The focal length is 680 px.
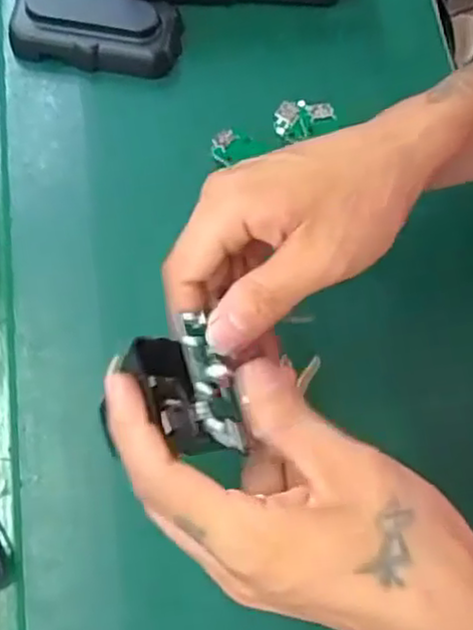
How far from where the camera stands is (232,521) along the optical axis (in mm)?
226

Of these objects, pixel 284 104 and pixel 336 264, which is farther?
pixel 284 104

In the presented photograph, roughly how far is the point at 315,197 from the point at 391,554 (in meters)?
0.134

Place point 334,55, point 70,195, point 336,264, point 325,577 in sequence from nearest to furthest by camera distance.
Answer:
point 325,577, point 336,264, point 70,195, point 334,55

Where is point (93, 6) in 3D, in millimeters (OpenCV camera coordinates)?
(-90, -195, 420)

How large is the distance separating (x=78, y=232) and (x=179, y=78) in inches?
4.91

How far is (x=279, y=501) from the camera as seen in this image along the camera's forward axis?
238 millimetres

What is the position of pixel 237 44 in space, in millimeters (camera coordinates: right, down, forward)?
(0, -183, 456)

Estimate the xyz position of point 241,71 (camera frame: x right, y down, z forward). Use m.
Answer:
(0.003, -0.162, 0.449)

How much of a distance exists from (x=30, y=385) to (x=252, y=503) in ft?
0.570

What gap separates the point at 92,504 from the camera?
1.168ft

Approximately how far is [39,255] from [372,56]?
26.2 cm

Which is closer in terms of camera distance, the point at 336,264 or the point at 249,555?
the point at 249,555

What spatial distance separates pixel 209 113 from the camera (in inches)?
17.04

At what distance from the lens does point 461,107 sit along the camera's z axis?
0.300 m

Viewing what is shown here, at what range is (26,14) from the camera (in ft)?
1.352

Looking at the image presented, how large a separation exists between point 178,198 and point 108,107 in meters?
0.077

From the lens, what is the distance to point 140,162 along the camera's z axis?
16.64 inches

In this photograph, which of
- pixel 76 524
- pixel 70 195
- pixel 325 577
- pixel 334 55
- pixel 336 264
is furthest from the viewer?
pixel 334 55

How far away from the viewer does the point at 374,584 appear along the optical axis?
0.222 metres

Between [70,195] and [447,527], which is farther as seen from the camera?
[70,195]

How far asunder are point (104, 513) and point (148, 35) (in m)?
0.289

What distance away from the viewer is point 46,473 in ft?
1.150
